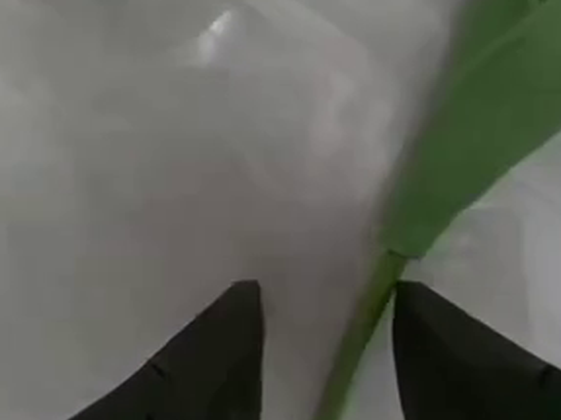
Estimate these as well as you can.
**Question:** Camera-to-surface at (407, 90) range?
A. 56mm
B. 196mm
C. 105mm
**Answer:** C. 105mm

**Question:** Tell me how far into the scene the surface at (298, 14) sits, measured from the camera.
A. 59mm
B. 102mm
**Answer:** B. 102mm

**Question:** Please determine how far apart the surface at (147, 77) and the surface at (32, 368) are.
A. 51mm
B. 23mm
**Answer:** A. 51mm

